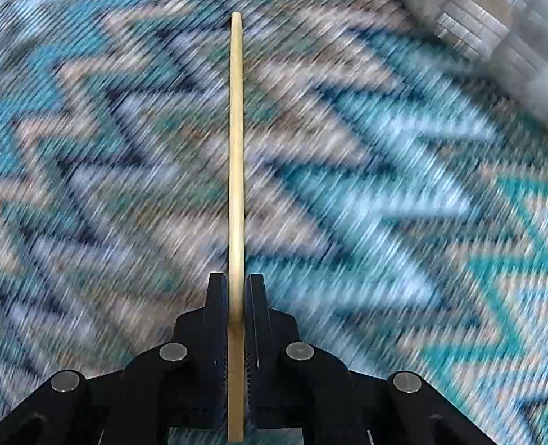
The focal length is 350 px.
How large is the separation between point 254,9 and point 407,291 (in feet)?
0.55

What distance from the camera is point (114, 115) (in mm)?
162

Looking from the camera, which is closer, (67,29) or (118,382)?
(118,382)

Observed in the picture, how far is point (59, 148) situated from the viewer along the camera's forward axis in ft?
0.53

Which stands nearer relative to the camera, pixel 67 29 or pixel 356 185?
pixel 356 185

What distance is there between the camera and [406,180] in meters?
0.15

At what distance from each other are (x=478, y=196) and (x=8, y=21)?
34.8cm

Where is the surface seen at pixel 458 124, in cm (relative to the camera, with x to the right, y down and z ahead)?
(9.5, -4.7, 15.3)

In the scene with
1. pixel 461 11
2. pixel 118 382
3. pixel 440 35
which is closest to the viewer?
pixel 118 382

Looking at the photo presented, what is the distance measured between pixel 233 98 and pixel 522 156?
15.5 cm

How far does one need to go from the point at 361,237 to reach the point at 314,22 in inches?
4.57

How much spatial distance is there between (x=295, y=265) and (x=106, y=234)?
0.295 ft

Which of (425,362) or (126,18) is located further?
(126,18)

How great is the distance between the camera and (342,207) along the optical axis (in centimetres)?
15.0

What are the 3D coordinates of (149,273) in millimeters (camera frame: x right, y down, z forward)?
(-56, 24, 149)

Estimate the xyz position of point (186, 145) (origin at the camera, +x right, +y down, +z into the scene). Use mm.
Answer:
(-41, -36, 157)

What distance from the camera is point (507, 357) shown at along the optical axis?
13.5 centimetres

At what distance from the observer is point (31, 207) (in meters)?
0.16

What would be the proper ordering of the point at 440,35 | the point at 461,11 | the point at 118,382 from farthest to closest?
the point at 440,35
the point at 461,11
the point at 118,382

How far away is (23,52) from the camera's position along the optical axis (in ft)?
0.58

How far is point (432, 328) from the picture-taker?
5.48 inches

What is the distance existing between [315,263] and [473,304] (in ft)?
0.26

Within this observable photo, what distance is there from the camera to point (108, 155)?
15.9cm
